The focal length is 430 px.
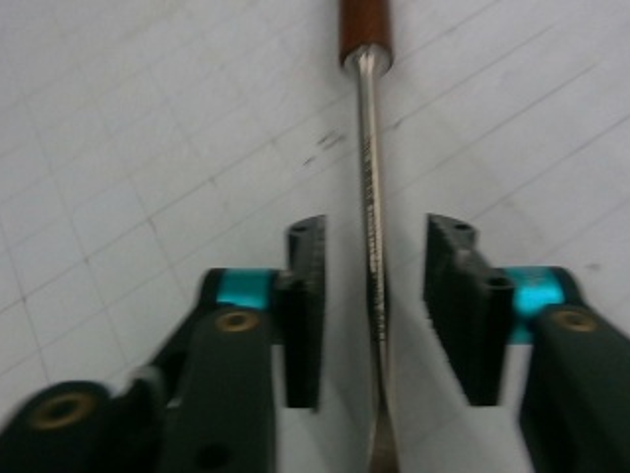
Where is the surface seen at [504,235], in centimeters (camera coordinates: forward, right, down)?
(11.8, 5.3, 0.0)

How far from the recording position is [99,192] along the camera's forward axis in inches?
5.96

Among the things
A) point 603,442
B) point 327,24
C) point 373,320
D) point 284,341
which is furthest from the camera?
point 327,24

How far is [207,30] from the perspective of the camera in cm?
16.6

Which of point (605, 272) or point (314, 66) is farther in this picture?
point (314, 66)

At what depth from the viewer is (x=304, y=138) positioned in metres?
0.141

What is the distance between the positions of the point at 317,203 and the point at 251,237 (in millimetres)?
23

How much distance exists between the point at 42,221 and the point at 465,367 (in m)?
0.147

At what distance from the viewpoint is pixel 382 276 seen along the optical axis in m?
0.107

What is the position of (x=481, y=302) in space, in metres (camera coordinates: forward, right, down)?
(0.068, 0.027, 0.011)

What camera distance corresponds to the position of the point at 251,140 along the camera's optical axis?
0.476 feet

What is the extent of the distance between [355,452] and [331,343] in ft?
0.091

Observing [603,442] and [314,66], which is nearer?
[603,442]

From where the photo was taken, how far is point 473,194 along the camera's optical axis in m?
0.123

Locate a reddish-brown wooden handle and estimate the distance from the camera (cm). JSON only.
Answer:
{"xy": [365, 28], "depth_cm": 12.6}

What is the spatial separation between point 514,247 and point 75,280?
13.6 centimetres

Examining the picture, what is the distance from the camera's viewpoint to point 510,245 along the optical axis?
0.382 feet

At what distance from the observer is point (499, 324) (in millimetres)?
68
